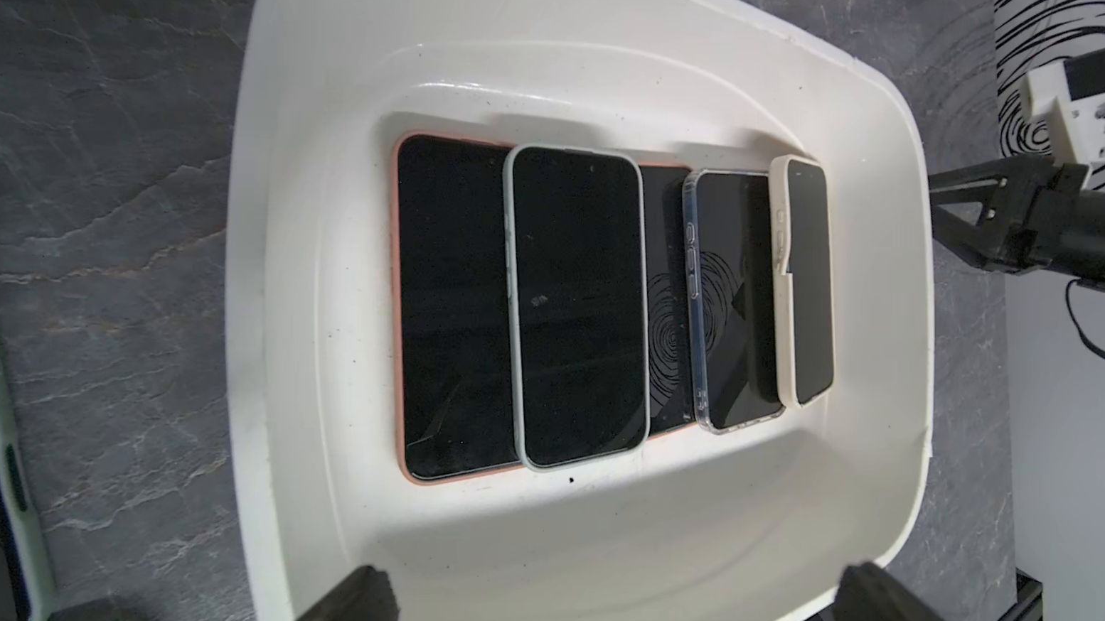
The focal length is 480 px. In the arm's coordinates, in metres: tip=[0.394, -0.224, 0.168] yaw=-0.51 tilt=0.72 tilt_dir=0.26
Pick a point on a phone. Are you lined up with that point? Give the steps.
Phone: at (572, 192)
Going straight down, the gripper lands at: (448, 440)
Offset right in the picture ≈ 0.057 m
Offset up in the picture ≈ 0.109 m
Picture right, in the arm's axes = (cos(yaw), sin(yaw)) = (cos(-0.51), sin(-0.51)) = (0.873, -0.488)
Picture up, in the arm's axes = (-sin(yaw), cos(yaw)) = (0.488, 0.873)
Move = offset right × picture right + offset up × picture up = 0.057 × (0.873, -0.488) + 0.109 × (0.488, 0.873) = (0.103, 0.067) m
New position = tip + move = (0.394, -0.224) + (0.103, 0.067) = (0.497, -0.157) m
Length of the move = √(0.103² + 0.067²) = 0.123 m
Lined up (within 0.02 m)? 0.123 ≥ 0.02, so no
